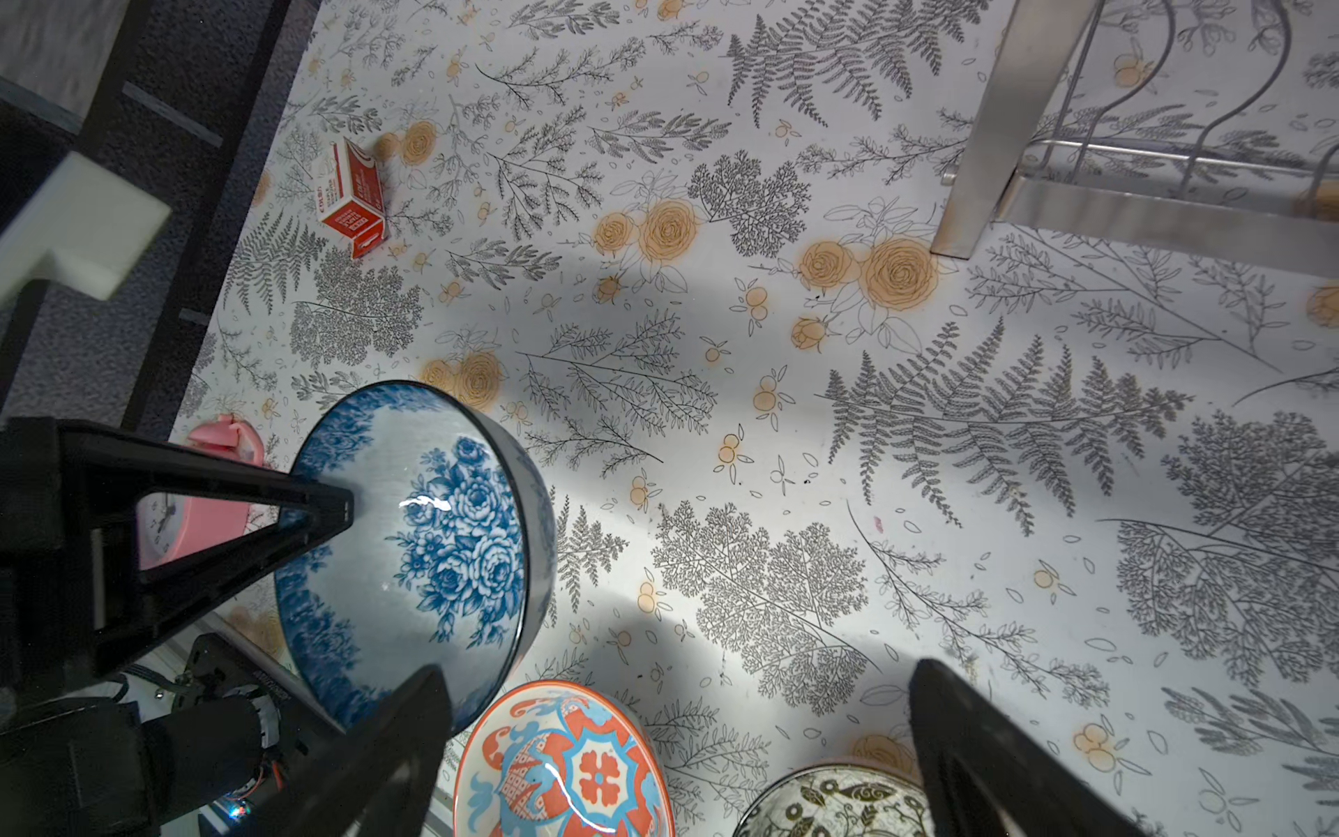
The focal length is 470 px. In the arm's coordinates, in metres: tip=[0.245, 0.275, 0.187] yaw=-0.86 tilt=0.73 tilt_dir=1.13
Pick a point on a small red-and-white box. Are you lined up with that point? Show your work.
Small red-and-white box: pixel (352, 194)
Where the gripper would land if lowered vertically: (785, 584)
Error right in the picture ≈ -0.332 m
Error up in the picture ≈ 0.271 m
Picture right, in the arm's axes = (cos(yaw), sin(yaw)) = (cos(-0.86), sin(-0.86)) = (0.652, -0.758)
Picture up, in the arm's axes = (-sin(yaw), cos(yaw)) = (0.758, 0.652)
Move = error right · picture right + error up · picture up = -0.332 · (0.652, -0.758) + 0.271 · (0.758, 0.652) = (-0.011, 0.428) m
Target = tip + move = (0.245, 0.275) + (-0.011, 0.428) = (0.234, 0.703) m
Distance to move = √((-0.011)² + 0.428²) = 0.428 m
Lined up (within 0.02 m)? 0.428 ≥ 0.02, so no
